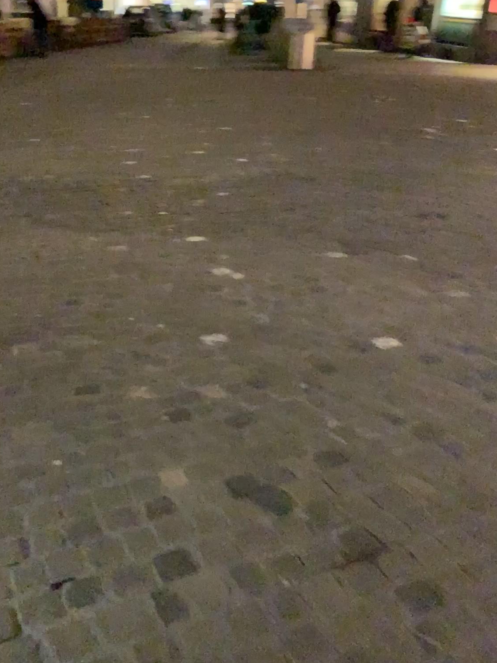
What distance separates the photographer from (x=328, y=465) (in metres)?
2.10

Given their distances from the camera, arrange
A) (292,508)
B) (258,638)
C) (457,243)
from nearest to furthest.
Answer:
(258,638)
(292,508)
(457,243)

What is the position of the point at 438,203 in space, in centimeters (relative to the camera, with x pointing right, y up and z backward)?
(125, 84, -474)

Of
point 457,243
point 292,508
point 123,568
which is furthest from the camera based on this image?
point 457,243

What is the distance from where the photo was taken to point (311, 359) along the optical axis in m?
2.72

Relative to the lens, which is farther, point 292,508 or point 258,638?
point 292,508

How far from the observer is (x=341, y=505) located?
194 cm

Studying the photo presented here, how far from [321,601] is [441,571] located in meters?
0.32

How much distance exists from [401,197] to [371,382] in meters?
2.63

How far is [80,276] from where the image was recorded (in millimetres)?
3503

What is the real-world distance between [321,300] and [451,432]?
3.72ft

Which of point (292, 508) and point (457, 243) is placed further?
point (457, 243)

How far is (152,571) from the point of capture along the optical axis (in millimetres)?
1673

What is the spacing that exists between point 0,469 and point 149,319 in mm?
1145

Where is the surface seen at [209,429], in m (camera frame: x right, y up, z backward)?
(-0.13, -0.32, -2.26)

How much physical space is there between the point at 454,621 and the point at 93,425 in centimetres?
123

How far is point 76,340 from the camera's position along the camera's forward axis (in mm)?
2846

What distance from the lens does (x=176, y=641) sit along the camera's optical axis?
4.89 ft

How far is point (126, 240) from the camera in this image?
4029 mm

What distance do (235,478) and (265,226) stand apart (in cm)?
249

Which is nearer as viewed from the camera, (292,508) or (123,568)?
(123,568)

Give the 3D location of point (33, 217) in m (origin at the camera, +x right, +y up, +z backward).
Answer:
(-1.36, 0.72, -4.42)

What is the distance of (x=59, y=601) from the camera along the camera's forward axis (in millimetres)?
1576
